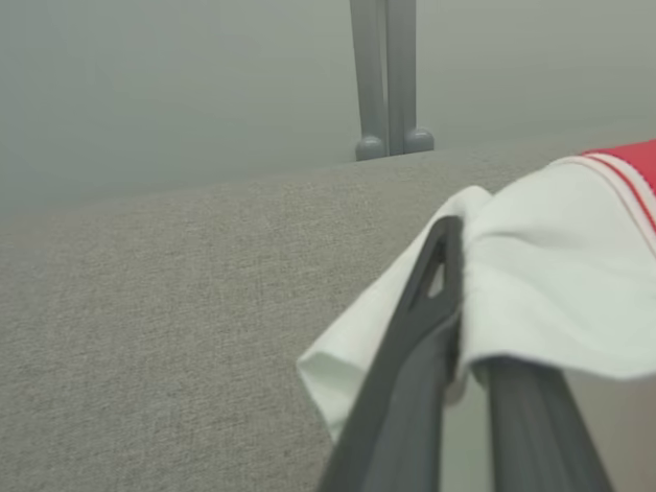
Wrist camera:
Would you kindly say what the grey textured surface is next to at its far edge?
The grey textured surface is next to a pale, smooth wall or panel with grey uprights.
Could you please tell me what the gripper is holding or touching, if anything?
The gripper is holding a piece of white fabric with a red section.
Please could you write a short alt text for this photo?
A close-up from a robot gripper's camera above a grey textured surface, with cloth at its jaws.
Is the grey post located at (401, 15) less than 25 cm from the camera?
no
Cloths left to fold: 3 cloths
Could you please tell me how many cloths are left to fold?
There are 3 cloths left to fold.
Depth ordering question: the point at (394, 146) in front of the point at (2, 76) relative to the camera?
no
